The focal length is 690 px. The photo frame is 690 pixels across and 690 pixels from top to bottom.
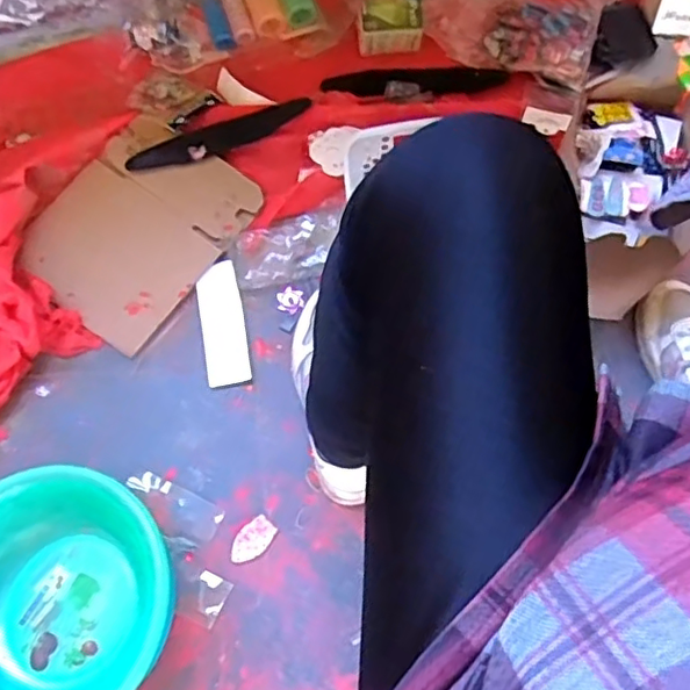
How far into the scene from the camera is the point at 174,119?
869mm

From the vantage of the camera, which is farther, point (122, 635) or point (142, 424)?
point (142, 424)

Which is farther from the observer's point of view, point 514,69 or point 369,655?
point 514,69

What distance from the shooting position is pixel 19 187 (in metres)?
0.808

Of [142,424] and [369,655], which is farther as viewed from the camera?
[142,424]

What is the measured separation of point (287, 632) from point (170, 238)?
47.2 centimetres

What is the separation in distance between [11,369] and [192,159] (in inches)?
13.01

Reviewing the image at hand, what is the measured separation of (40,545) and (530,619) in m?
0.609

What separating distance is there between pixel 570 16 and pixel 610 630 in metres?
0.929

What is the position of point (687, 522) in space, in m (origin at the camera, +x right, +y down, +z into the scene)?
(0.100, 0.052, 0.201)

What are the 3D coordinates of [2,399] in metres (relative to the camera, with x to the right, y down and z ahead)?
(-0.379, 0.060, 0.762)

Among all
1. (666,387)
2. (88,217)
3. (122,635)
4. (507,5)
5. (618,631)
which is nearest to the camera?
(618,631)

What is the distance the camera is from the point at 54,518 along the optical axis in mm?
685

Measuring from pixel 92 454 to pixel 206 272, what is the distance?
24.6 cm

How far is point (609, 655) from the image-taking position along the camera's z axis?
0.597 feet

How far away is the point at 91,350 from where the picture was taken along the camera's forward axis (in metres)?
0.798

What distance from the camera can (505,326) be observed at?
0.364 meters

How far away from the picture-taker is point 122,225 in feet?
2.761

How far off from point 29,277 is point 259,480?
0.357m

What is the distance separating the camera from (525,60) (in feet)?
2.985

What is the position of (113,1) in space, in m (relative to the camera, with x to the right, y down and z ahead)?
(-0.310, -0.459, 0.921)

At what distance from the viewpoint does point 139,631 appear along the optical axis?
0.629 m

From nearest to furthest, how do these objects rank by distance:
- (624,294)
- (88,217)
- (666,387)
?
1. (666,387)
2. (624,294)
3. (88,217)
